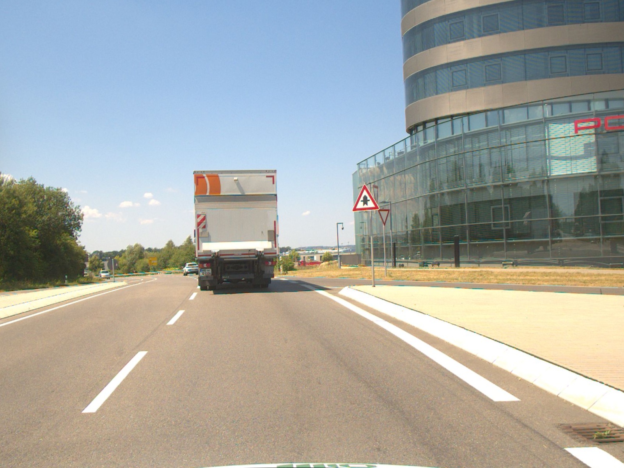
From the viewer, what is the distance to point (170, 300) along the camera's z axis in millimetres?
17878

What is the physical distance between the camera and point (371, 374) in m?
7.01

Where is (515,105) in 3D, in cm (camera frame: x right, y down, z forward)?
(1472, -886, 4602)

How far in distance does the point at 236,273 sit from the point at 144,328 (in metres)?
7.85

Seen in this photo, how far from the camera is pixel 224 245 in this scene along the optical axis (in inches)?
734

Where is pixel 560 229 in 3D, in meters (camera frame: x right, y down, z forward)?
(14.16, -0.24, 36.38)

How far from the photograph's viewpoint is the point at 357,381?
22.3 feet

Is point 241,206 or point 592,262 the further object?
point 592,262

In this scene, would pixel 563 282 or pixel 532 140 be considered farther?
pixel 532 140

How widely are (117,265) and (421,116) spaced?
26975mm

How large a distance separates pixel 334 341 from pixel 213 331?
8.21ft

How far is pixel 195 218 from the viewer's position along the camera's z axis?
18431 mm

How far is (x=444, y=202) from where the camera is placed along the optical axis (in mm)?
42758

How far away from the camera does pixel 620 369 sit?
643cm

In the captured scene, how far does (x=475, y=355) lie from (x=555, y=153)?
31261 mm

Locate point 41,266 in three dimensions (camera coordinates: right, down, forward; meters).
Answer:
(-32.14, 3.65, 73.84)

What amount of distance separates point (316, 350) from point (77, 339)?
4.35 m

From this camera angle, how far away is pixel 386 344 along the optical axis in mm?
8940

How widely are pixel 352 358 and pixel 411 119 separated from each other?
44984mm

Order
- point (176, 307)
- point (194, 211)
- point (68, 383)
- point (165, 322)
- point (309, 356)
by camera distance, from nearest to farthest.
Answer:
point (68, 383)
point (309, 356)
point (165, 322)
point (176, 307)
point (194, 211)

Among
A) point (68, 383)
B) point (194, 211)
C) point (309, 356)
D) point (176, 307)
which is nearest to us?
point (68, 383)

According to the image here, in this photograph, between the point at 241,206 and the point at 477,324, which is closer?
the point at 477,324

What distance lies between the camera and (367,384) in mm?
6671
